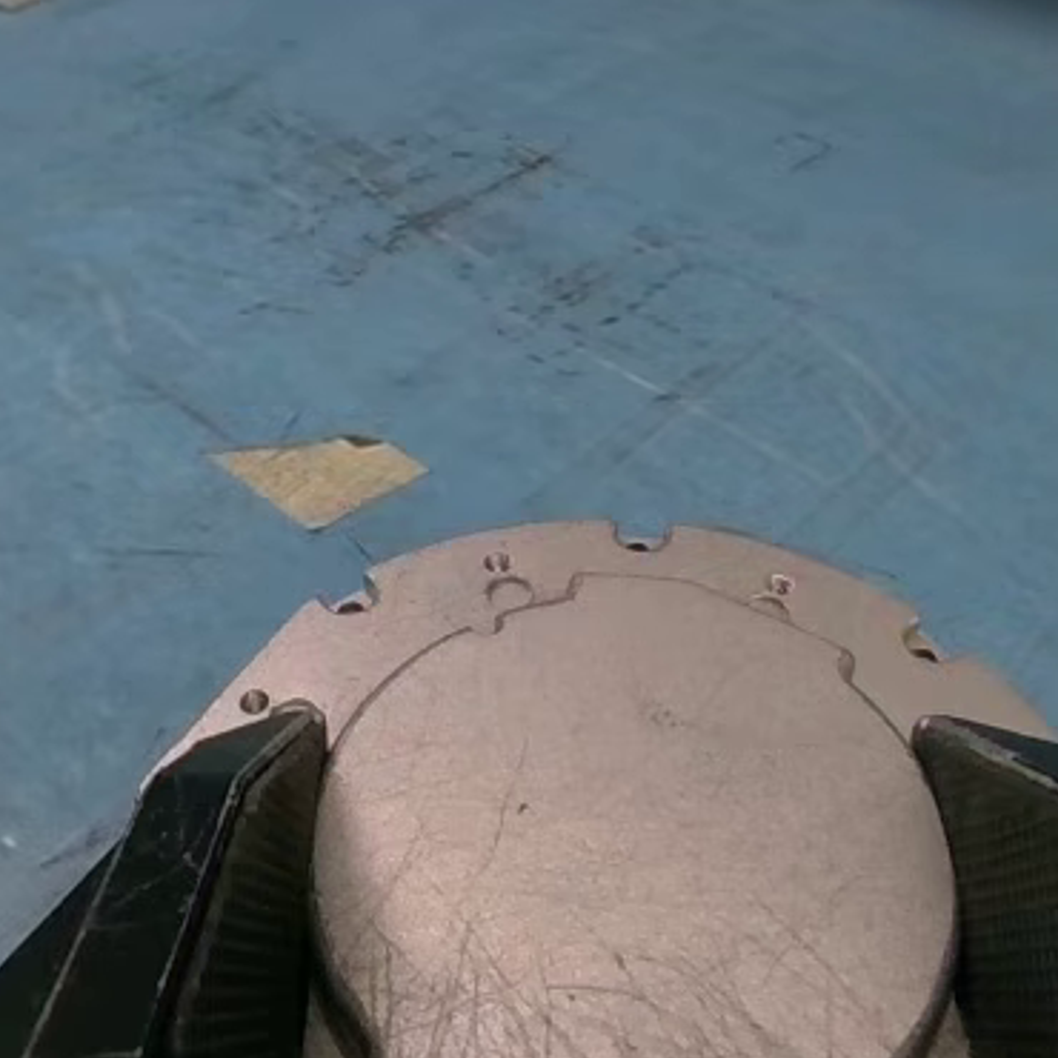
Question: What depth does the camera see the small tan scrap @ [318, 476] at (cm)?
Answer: 19.1 centimeters

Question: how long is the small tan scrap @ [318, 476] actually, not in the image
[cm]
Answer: 2.8 centimeters

